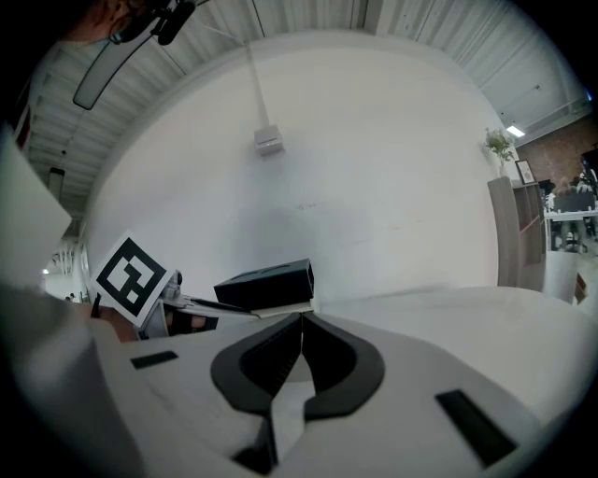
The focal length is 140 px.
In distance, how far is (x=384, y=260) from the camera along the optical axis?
0.409m

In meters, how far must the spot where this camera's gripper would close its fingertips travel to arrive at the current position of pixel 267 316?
0.221

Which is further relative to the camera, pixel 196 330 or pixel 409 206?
pixel 409 206

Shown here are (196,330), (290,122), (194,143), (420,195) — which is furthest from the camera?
(194,143)

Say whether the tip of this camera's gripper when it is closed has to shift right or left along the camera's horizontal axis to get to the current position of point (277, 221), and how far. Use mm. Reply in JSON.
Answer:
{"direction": "left", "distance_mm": 66}

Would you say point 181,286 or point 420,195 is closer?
point 420,195

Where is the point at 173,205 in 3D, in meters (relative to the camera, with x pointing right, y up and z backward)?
(-0.569, 0.157, -0.499)

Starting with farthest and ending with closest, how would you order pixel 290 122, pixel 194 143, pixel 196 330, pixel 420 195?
pixel 194 143 > pixel 290 122 > pixel 420 195 > pixel 196 330

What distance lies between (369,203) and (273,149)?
0.362 m

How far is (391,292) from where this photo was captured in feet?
1.331

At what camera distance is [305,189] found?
17.00 inches

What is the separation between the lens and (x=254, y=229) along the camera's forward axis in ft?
1.484

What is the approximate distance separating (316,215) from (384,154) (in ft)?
1.071

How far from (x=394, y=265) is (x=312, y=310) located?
0.317m

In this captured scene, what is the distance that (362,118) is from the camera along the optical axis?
0.402m

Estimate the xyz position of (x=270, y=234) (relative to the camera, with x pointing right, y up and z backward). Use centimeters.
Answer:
(-9.5, 1.9, -44.7)

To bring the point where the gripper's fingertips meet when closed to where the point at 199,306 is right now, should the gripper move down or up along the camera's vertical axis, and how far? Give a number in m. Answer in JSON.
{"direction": "down", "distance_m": 0.025}

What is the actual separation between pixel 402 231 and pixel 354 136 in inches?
14.21

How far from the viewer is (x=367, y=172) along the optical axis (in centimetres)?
40.8

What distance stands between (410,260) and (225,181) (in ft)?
2.311

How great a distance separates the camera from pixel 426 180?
15.09 inches

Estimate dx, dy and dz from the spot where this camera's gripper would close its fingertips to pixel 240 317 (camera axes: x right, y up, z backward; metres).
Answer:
(-0.067, -0.044, -0.050)

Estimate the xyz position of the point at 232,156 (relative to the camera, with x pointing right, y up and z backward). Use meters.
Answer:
(-0.257, 0.320, -0.458)

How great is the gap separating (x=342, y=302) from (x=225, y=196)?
542 mm

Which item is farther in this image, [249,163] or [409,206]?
[249,163]

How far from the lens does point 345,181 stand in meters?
0.417

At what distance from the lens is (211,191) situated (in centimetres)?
47.0
